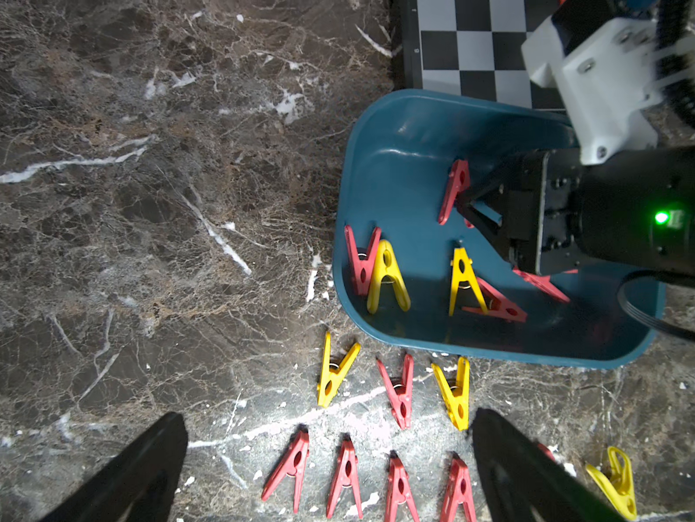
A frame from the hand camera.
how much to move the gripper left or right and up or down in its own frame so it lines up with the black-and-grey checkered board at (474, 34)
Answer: 5.0 in right, then 5.2 in up
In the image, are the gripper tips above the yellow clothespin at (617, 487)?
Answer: yes
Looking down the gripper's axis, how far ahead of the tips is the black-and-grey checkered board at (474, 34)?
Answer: ~9.5 in
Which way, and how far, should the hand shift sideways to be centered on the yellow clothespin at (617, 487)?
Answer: 10.4 in right
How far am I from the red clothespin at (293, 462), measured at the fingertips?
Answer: ~7.0 in
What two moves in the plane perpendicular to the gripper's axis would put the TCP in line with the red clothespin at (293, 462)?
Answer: 1.0 in left, then 6.2 in down
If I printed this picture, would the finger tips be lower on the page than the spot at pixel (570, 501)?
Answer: no
